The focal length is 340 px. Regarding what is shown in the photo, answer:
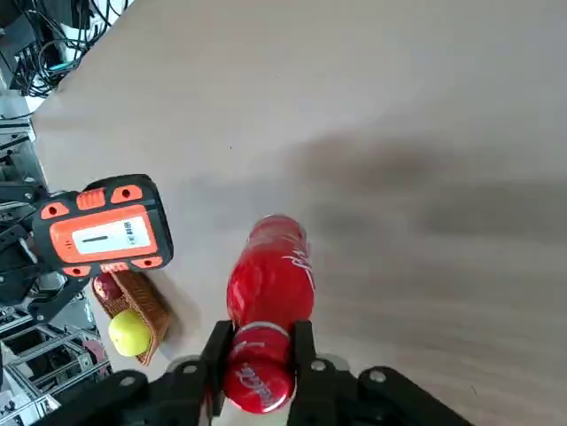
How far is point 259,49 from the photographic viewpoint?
45.5 cm

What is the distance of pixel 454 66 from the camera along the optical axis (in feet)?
1.042

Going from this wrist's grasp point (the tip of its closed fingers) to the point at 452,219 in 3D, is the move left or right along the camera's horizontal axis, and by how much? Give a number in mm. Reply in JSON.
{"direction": "right", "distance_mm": 183}

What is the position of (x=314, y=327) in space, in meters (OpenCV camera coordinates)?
(0.047, 0.174, 0.526)

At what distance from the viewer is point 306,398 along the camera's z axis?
0.088 meters

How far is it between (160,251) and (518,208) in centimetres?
31.5

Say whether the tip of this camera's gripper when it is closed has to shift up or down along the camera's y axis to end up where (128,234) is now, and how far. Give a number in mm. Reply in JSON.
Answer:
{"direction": "up", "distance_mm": 40}

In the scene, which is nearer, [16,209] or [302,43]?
[16,209]

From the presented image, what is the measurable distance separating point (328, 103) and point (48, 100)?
946 millimetres

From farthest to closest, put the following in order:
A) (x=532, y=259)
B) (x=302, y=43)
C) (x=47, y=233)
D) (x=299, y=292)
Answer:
(x=302, y=43), (x=532, y=259), (x=47, y=233), (x=299, y=292)

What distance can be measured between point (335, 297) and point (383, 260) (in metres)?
0.102

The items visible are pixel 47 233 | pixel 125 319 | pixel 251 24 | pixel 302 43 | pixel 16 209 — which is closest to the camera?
pixel 47 233

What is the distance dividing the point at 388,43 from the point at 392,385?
0.345m

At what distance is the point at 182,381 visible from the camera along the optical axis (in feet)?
0.333

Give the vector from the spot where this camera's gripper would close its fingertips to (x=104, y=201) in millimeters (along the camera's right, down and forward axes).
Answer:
(-115, -63, 80)

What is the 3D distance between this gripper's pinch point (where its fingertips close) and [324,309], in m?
0.363

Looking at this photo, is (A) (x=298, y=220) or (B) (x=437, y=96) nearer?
(B) (x=437, y=96)

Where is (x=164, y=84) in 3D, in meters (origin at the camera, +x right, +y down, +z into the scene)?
(-0.214, -0.231, 0.607)

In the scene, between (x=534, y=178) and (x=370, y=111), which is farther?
(x=370, y=111)

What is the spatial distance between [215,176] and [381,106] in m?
0.310

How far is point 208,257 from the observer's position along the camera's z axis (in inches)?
25.98

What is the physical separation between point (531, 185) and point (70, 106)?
39.79 inches

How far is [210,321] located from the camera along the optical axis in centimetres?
71.6

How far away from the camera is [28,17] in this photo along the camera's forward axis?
2.713ft

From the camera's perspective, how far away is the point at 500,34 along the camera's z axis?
0.950 ft

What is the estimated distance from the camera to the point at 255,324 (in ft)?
0.458

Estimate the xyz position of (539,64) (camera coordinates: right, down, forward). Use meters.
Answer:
(0.209, -0.123, 0.279)
